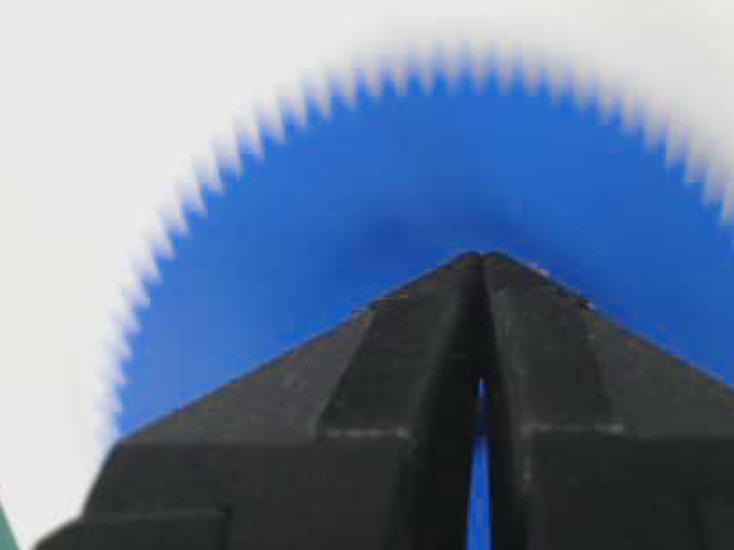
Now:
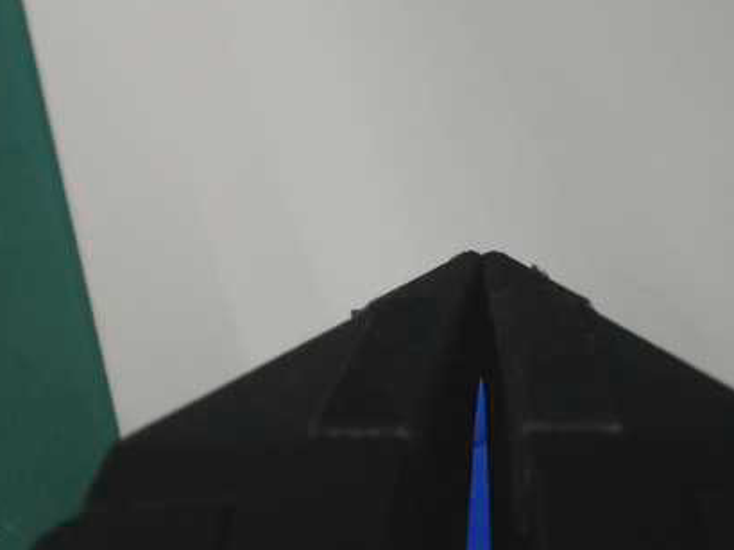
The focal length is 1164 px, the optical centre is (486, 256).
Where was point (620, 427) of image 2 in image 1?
on the gripper
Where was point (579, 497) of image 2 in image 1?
on the gripper
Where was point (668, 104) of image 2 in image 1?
out of view
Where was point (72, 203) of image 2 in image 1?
out of view
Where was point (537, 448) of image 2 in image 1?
on the gripper
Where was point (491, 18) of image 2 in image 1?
out of view
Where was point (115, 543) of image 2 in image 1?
on the gripper
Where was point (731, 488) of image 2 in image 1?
on the gripper
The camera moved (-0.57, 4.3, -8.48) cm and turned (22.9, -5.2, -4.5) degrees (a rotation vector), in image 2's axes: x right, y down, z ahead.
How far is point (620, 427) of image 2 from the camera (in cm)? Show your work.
Same point in image 1: it moves with the camera, so can't triangulate
Estimated depth ≈ 9.0 cm
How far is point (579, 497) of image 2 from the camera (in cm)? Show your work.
Same point in image 1: it moves with the camera, so can't triangulate
Estimated depth ≈ 8.2 cm
